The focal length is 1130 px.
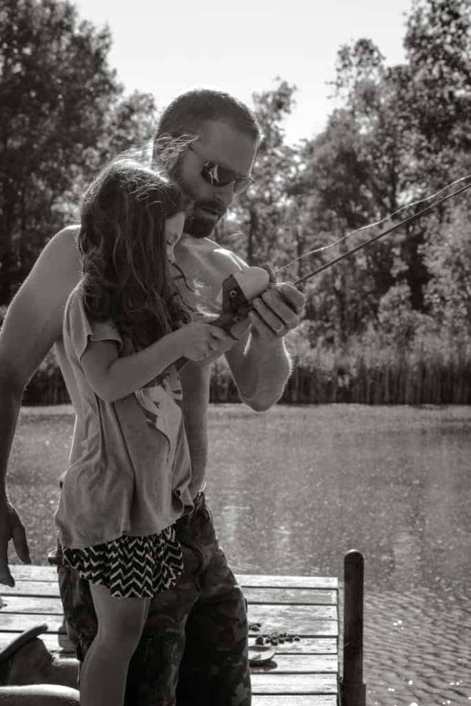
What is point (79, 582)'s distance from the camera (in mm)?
2113

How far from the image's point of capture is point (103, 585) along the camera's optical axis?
199 cm

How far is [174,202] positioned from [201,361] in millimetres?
339

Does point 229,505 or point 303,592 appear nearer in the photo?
point 303,592

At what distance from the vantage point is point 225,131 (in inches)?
91.7

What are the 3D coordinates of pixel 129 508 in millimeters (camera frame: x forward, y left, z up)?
(1974, 185, -271)

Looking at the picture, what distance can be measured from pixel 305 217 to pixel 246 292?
3528 cm

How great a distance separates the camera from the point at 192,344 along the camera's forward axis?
1.89m

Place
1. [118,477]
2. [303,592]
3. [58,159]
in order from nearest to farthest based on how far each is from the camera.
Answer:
[118,477], [303,592], [58,159]

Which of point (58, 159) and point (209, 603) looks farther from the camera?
point (58, 159)

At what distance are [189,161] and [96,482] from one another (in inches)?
27.6

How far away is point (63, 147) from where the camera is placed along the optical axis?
3106cm

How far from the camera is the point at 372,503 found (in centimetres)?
941

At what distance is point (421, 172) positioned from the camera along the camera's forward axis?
85.6 ft

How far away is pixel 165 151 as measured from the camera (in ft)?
7.33

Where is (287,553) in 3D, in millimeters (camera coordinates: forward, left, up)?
(7723, -353, -1366)

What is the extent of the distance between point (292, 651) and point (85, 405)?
187 cm

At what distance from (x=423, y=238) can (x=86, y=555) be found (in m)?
30.9

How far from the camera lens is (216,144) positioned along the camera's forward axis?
2307 millimetres

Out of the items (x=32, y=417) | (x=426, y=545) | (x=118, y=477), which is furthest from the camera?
(x=32, y=417)

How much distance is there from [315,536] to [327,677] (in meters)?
4.88

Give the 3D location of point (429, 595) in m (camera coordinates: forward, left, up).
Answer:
(6.83, -1.17, -1.46)

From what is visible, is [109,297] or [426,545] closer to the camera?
[109,297]
